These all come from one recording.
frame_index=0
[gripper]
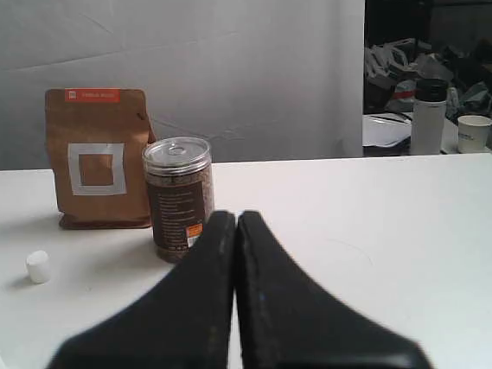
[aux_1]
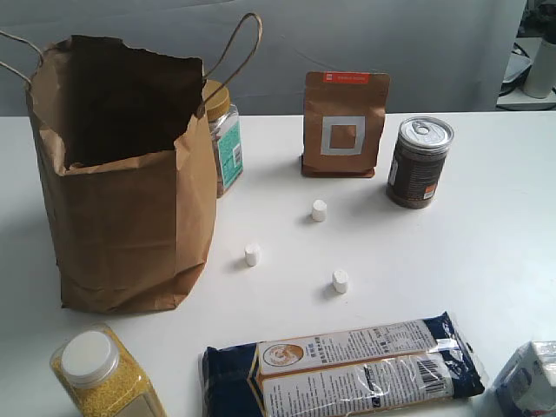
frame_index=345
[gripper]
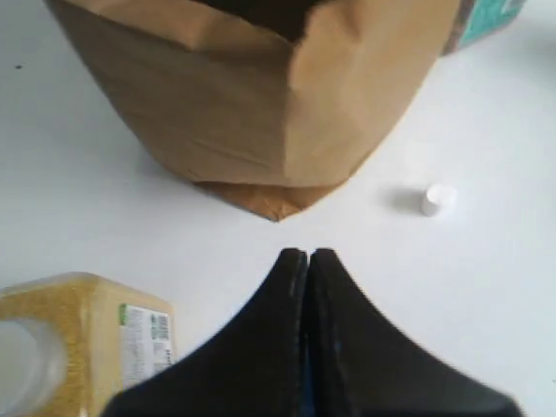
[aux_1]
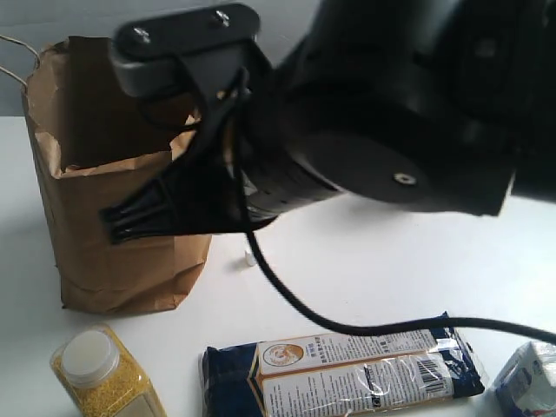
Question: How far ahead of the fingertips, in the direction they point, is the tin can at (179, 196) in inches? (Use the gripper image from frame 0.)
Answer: 11.9

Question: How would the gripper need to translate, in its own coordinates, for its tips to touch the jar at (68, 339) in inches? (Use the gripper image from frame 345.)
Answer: 4.0 to the left, then 2.7 down, then 2.9 forward

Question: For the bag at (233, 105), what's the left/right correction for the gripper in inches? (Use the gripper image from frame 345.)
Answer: 1.1 to the left

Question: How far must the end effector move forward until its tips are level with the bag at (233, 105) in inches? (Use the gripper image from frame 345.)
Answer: 3.6

